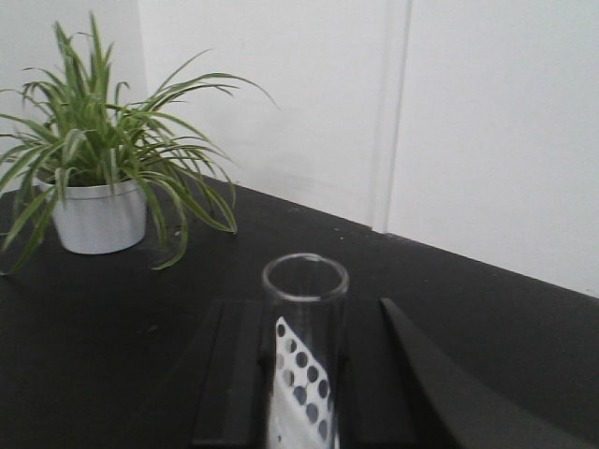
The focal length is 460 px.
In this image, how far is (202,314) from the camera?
64.2 centimetres

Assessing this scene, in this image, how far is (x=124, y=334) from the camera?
0.597 meters

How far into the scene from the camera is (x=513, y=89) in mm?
710

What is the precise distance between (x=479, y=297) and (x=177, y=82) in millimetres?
877

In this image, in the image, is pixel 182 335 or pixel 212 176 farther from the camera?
pixel 212 176

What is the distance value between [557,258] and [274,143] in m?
0.596

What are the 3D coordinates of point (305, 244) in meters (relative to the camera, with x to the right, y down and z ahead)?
(0.012, 0.067, 0.858)

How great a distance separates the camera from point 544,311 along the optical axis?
68.2 centimetres

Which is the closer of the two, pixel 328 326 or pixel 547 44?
pixel 328 326

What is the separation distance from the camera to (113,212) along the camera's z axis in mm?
769

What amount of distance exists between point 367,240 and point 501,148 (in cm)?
28.4

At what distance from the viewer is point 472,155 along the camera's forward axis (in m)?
0.777

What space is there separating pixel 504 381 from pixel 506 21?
0.505 meters

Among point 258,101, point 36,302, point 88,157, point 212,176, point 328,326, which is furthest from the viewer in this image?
point 212,176

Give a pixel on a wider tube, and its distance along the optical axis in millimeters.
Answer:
(304,375), 105 millimeters

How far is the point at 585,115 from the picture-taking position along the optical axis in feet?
2.173

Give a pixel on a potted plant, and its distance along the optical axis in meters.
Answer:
[98, 187], 0.731 meters

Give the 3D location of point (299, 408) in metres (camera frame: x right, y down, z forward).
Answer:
(0.000, 0.046, 0.108)

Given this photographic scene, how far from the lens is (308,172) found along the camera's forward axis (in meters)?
1.003
